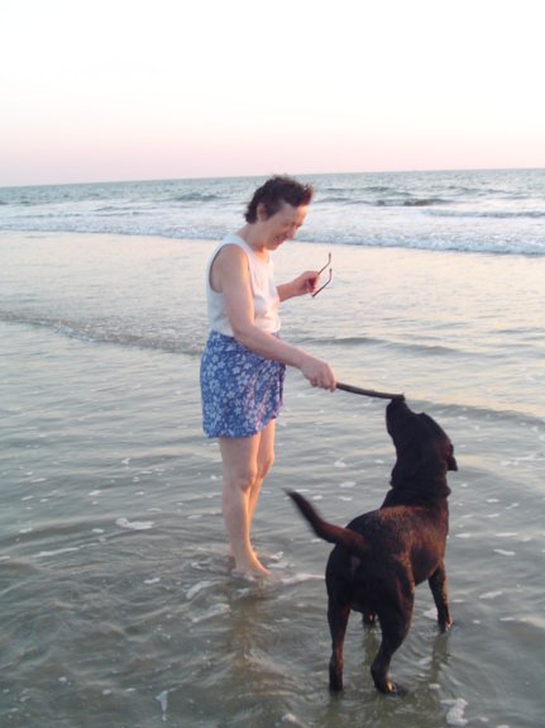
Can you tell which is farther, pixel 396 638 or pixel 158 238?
pixel 158 238

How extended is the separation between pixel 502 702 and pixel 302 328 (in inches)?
286

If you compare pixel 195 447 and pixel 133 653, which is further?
pixel 195 447

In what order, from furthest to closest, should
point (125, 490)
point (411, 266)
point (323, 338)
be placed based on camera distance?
point (411, 266)
point (323, 338)
point (125, 490)

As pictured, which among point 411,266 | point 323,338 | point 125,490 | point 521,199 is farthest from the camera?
point 521,199

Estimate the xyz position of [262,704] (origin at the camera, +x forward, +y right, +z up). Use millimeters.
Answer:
(2901, -37, -1257)

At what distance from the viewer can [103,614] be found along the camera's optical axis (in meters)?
3.57

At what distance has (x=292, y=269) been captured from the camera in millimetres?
15212

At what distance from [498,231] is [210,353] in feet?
58.0

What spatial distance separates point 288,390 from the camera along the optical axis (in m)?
7.28

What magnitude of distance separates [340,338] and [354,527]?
6.27 meters

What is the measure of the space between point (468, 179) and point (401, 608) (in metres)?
73.5

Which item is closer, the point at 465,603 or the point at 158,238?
the point at 465,603

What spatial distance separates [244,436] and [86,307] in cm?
875

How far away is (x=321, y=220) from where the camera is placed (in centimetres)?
2688

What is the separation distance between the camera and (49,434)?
20.1 ft

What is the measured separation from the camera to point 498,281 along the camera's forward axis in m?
12.5

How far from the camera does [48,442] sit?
19.6 ft

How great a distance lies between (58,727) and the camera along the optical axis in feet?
9.13

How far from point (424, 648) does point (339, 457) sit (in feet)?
7.51

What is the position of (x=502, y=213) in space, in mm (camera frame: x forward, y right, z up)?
(26034, 7553, 4937)

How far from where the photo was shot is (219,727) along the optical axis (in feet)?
9.12

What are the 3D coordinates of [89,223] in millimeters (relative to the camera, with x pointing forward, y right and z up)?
(33141, -7658, 5861)
